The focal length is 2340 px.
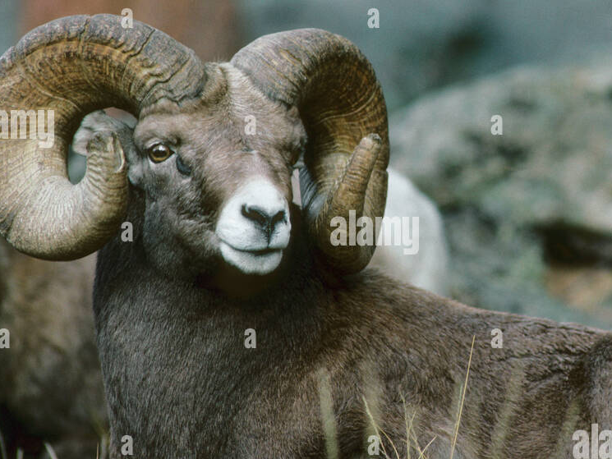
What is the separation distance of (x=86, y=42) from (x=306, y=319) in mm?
1548

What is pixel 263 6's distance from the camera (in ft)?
120

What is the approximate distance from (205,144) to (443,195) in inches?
521

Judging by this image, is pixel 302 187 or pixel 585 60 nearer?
pixel 302 187

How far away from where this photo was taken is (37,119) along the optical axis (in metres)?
10.4

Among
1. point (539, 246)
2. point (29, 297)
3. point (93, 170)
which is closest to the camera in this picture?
point (93, 170)

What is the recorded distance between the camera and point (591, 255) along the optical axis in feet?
73.1

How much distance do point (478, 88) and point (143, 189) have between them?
14393 mm

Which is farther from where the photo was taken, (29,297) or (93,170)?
(29,297)

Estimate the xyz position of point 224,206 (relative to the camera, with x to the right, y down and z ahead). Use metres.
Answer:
(-0.33, -0.09, 9.40)

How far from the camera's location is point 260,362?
10173mm

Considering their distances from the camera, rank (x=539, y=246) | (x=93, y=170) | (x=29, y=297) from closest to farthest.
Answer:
(x=93, y=170) → (x=29, y=297) → (x=539, y=246)

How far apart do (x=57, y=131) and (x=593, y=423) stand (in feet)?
8.92

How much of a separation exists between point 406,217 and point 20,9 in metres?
10.2

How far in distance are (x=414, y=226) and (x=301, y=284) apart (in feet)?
20.8

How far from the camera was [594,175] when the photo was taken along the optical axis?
74.4 ft

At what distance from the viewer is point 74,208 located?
32.6ft

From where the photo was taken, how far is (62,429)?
14.1 metres

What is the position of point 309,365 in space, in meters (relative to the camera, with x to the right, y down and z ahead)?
(0.01, 0.59, 10.20)

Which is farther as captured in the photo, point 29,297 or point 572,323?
point 29,297

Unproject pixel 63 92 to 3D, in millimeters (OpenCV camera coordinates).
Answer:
(-1065, -603, 10345)

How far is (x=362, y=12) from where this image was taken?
36430 millimetres

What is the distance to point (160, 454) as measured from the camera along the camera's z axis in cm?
1018
